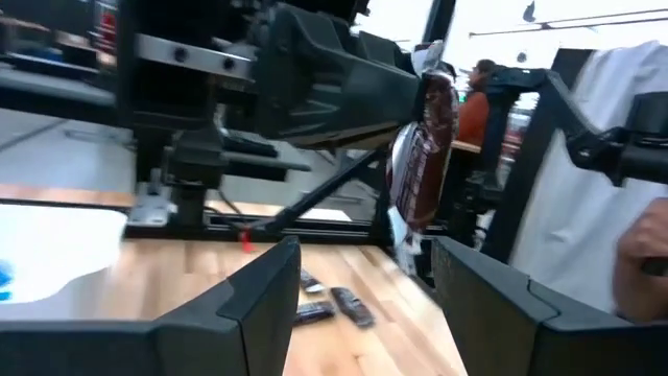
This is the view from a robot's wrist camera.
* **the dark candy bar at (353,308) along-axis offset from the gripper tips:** 26.8 cm.
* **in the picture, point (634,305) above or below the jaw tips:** Below.
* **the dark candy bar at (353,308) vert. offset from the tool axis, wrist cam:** Down by 24.1 cm.
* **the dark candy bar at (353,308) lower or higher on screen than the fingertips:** Lower.
